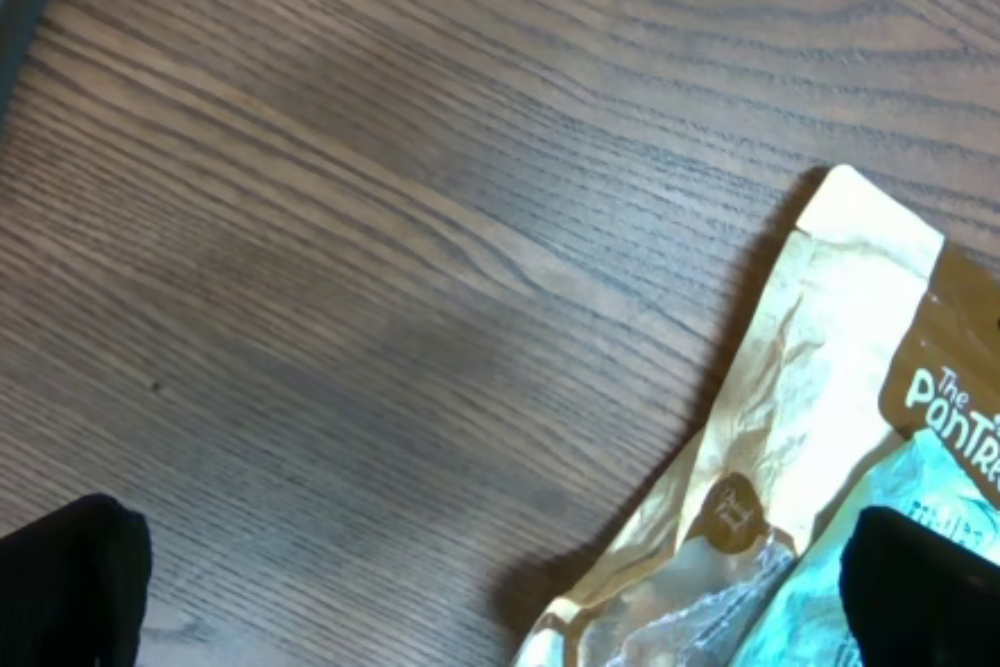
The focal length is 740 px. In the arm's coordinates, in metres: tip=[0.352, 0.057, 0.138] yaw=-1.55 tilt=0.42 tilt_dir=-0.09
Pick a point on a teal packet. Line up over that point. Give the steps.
Teal packet: at (799, 650)
Where the gripper would land: (462, 365)
Error right in the picture ≈ 0.100 m
Error up in the picture ≈ -0.079 m
Picture right, in the arm's axes = (cos(yaw), sin(yaw)) = (cos(-1.55), sin(-1.55)) = (0.021, -1.000)
Picture up, in the arm's axes = (-sin(yaw), cos(yaw)) = (1.000, 0.021)
Move = error right × picture right + error up × picture up = 0.100 × (0.021, -1.000) + (-0.079) × (1.000, 0.021) = (-0.077, -0.102) m
Target = tip + move = (0.352, 0.057) + (-0.077, -0.102) = (0.275, -0.045) m
Length of the move = √((-0.077)² + (-0.102)²) = 0.128 m
Lined up already (within 0.02 m)? 0.128 ≥ 0.02, so no
